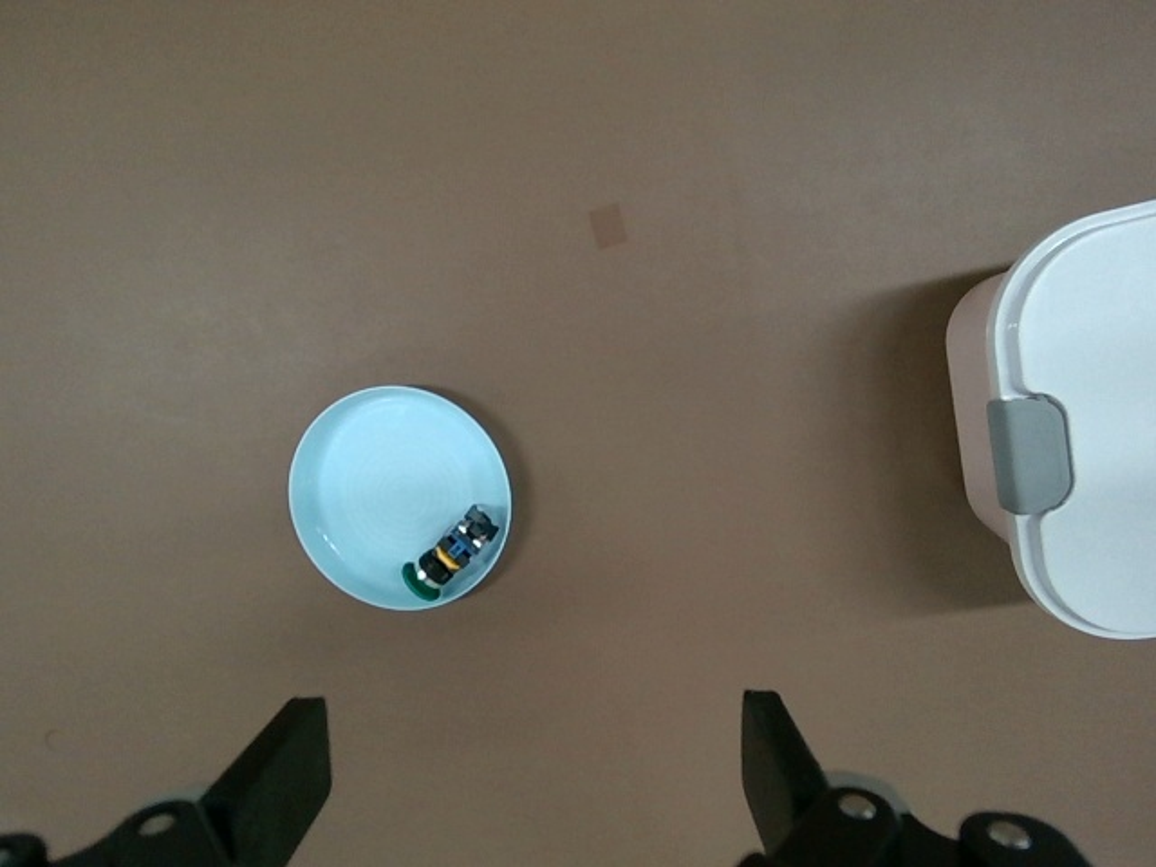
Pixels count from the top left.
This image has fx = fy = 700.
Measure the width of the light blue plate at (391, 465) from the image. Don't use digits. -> Eighteen centimetres.
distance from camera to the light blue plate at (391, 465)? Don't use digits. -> Fifty-eight centimetres.
